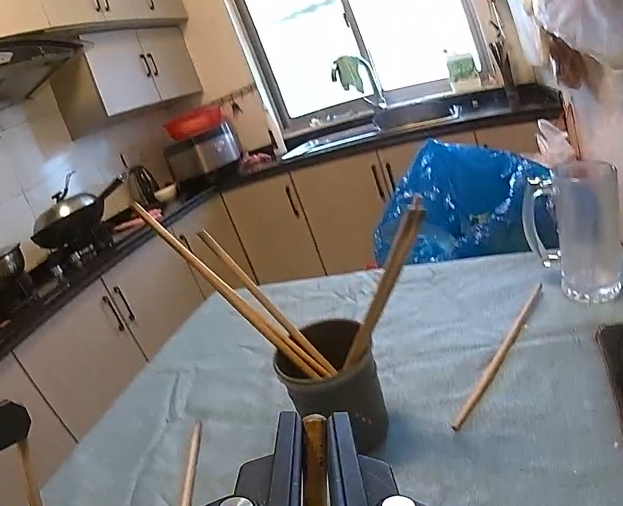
pixel (311, 22) distance from lens: 1.99 meters
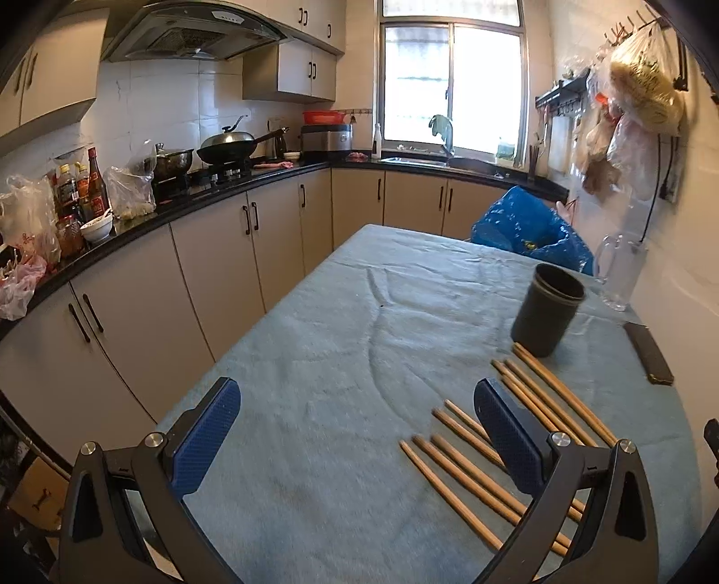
pixel (184, 267) distance from lens: 0.82 meters
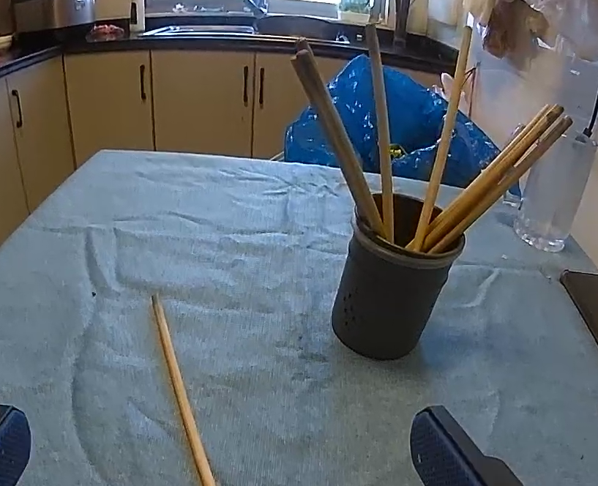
pixel (594, 401) distance from lens: 0.31 meters
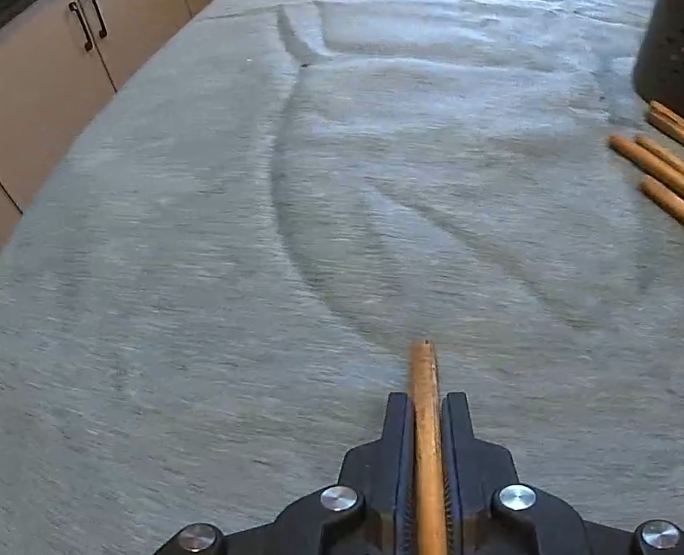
pixel (504, 185) distance from lens: 0.17 meters
